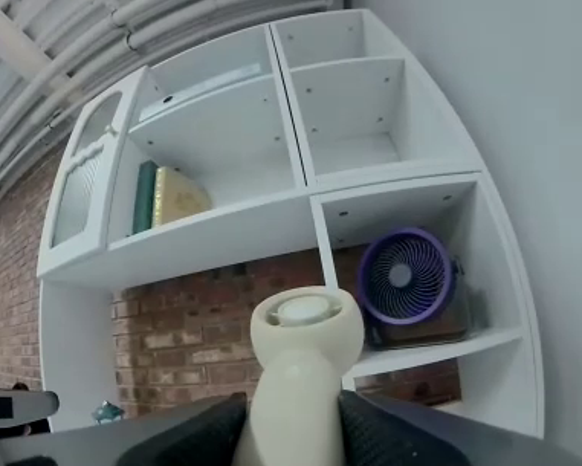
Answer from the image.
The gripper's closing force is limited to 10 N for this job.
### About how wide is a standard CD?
About 12 centimetres.

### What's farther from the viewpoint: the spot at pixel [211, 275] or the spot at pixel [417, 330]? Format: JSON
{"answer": "spot at pixel [211, 275]"}

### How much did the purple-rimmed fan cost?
I can't tell the fan's price from the photo.

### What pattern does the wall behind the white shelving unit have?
It has a brick pattern with lighter mortar lines between the bricks.

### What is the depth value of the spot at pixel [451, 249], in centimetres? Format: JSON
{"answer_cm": 41.6}

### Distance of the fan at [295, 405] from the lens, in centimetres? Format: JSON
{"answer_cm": 7.4}

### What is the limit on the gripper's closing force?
The gripper's closing force is limited to 10 N.

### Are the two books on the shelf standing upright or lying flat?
The two books are standing upright.

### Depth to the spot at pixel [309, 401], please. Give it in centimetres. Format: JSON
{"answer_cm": 7.6}

